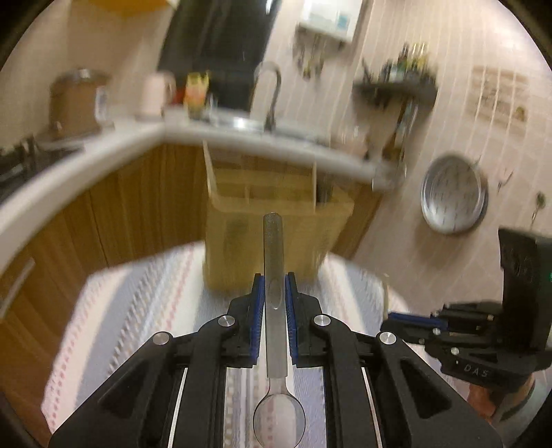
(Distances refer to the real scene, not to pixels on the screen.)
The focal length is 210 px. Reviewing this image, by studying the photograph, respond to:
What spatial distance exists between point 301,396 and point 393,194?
0.95 meters

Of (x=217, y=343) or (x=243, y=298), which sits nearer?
(x=217, y=343)

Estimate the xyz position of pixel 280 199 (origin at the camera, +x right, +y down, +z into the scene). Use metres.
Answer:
(0.006, -0.042, 0.312)

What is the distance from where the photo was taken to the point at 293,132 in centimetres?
126.1

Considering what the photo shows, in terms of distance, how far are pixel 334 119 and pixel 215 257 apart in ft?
4.39

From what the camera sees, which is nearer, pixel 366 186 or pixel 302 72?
pixel 366 186

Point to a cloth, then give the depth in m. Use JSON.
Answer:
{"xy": [138, 310], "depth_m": 0.212}

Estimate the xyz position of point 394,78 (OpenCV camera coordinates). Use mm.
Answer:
(498, -634, 622)

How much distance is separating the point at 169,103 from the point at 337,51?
1.08 meters

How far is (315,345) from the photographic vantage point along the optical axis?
6.8cm

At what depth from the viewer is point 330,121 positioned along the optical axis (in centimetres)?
127.9

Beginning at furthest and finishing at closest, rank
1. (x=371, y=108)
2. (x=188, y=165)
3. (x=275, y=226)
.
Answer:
(x=371, y=108) > (x=188, y=165) > (x=275, y=226)

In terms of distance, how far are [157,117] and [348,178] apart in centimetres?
96.2

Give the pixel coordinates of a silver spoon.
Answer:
(274, 310)

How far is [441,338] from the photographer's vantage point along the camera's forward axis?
0.11m

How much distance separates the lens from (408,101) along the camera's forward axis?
669 millimetres

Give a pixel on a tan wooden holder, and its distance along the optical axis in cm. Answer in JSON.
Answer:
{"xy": [236, 244], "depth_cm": 24.9}

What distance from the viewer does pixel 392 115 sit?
0.89m

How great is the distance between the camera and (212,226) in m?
0.23

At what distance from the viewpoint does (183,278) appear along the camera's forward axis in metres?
0.28
